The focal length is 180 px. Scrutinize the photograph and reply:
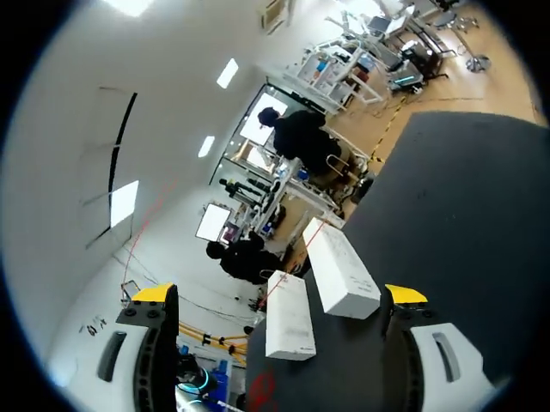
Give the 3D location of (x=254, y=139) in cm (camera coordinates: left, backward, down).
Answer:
(31.0, -212.7, -88.2)

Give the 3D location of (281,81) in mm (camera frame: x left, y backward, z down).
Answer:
(-45, -3846, -3359)

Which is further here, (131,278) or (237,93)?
(237,93)

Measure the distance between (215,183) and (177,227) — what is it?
301.2cm

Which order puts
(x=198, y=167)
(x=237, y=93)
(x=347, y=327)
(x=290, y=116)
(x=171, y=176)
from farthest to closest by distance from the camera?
(x=198, y=167), (x=237, y=93), (x=171, y=176), (x=290, y=116), (x=347, y=327)

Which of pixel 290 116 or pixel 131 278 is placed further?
pixel 131 278

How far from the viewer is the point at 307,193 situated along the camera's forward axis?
211.3 cm

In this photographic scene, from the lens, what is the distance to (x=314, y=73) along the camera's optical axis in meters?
3.46

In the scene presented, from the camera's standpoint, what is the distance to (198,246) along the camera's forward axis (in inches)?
133.56

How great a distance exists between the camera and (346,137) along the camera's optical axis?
2851 millimetres

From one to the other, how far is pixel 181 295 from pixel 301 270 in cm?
182.7

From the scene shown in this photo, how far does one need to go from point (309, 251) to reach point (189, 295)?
268.0cm

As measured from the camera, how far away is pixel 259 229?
7.038 ft

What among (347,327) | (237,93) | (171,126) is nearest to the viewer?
(347,327)

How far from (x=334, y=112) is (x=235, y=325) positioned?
16.885 ft

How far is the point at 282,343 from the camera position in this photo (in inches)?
13.11

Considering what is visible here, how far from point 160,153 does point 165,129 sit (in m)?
0.44

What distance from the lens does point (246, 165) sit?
595.5 cm

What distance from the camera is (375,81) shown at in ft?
8.70

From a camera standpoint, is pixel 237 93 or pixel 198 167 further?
pixel 198 167

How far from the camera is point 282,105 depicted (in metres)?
1.90

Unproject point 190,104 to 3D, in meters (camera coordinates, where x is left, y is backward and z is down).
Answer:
(1.493, -2.381, -1.771)

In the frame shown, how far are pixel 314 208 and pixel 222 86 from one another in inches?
120.37
